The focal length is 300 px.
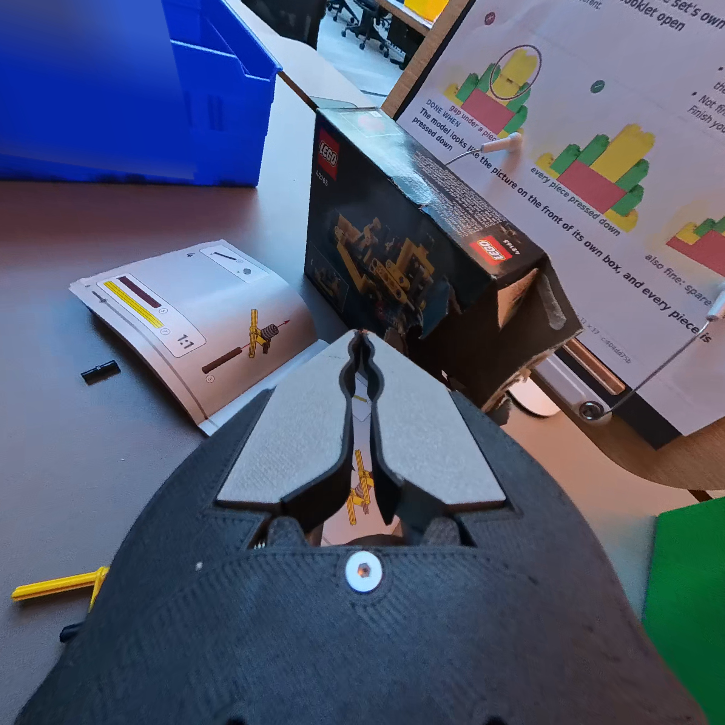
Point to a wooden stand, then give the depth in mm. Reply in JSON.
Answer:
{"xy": [423, 57], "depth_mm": 225}

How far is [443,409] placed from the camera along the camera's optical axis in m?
0.089

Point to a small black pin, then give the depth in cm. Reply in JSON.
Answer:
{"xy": [100, 372], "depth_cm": 16.9}

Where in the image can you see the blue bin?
[118, 98]

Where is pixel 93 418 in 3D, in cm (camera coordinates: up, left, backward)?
(-2.9, 14.0, -15.8)

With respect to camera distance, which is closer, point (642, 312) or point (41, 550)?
point (41, 550)

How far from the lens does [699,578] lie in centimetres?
18.2

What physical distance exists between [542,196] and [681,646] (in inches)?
10.51

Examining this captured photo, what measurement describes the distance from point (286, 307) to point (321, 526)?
13.7 cm

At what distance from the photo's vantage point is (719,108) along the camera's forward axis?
0.154 metres

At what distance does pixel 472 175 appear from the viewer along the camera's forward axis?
21.4cm

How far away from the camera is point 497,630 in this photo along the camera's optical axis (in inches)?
1.72

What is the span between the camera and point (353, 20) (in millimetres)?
4405

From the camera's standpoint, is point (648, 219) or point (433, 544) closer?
point (433, 544)

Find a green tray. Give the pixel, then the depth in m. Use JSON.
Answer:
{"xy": [690, 588], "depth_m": 0.182}

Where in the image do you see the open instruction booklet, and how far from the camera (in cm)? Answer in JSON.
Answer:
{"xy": [196, 313], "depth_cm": 17.9}

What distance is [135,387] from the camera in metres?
0.173

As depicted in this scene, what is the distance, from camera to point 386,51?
4283 millimetres

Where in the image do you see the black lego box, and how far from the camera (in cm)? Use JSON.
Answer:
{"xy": [392, 235], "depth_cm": 16.4}

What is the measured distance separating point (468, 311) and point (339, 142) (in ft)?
0.380

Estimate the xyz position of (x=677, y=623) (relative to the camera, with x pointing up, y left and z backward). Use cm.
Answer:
(-14.9, -17.9, -17.3)

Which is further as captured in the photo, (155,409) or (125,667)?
(155,409)

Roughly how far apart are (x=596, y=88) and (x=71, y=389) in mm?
340
